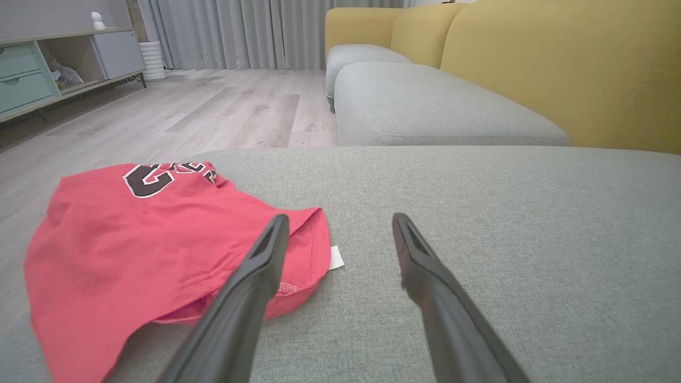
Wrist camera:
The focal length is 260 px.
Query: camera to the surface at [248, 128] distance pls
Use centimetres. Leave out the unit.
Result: 157.9
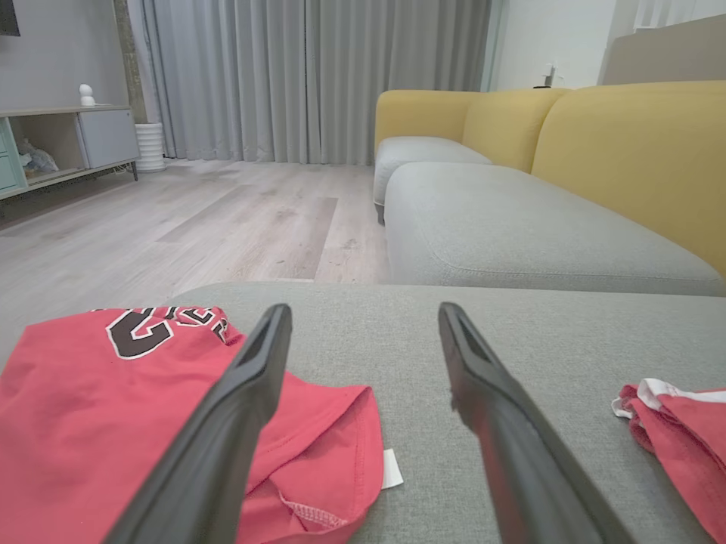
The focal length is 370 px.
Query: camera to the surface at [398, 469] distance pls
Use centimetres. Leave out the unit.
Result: 22.1
